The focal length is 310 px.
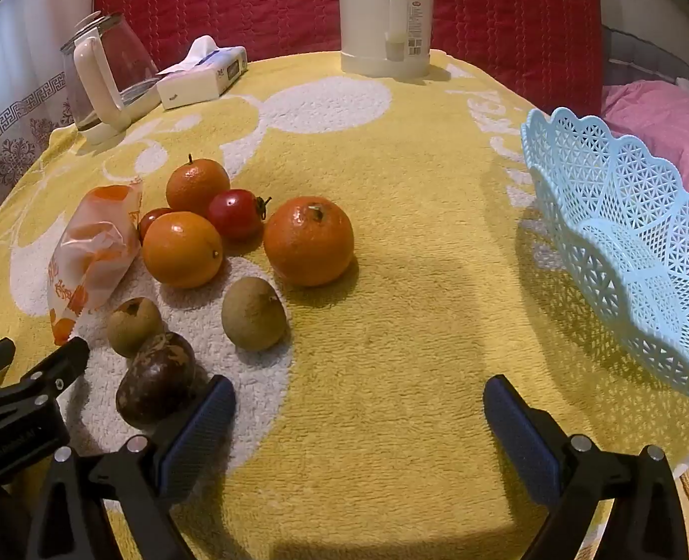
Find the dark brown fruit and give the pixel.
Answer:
[156,386]

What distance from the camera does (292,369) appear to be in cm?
11.7

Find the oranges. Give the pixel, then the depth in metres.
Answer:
(309, 241), 0.121 metres

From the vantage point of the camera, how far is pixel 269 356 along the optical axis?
0.121 metres

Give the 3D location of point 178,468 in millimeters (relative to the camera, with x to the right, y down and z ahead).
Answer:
(-44, 49, 61)

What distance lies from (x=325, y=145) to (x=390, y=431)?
0.662 feet

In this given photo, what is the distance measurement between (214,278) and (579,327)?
18.6 cm

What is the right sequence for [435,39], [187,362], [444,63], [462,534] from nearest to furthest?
[462,534] < [187,362] < [444,63] < [435,39]

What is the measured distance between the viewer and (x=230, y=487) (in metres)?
0.087

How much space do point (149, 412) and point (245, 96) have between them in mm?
351

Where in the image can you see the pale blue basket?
[659, 246]

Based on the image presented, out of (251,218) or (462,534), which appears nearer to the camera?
(462,534)

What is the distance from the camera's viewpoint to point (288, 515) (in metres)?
0.080

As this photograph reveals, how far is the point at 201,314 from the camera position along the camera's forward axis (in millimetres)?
135

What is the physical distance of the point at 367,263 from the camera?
0.148m

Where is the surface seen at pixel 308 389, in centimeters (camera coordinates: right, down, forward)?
(-1.4, 4.2, 11.2)

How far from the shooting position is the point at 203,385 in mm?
114

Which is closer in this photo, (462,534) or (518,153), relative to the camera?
(462,534)

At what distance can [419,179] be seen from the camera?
18.9 cm

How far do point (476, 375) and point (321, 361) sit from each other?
0.205 feet
